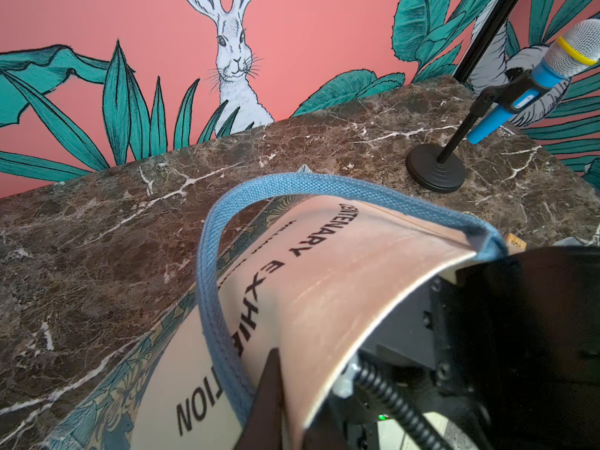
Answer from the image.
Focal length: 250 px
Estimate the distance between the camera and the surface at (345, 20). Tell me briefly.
I'd say 47.0 centimeters.

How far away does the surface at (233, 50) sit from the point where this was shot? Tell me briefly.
The depth is 41.2 centimeters.

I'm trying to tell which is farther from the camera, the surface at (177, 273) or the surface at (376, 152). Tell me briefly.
I think the surface at (376, 152).

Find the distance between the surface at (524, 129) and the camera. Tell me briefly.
That's 67.6 centimeters.

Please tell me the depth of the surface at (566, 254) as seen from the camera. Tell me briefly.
It's roughly 10.2 centimeters from the lens.

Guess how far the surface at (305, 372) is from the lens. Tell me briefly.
About 7.3 centimeters.

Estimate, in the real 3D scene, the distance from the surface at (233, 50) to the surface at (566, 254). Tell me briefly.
approx 47.2 centimeters

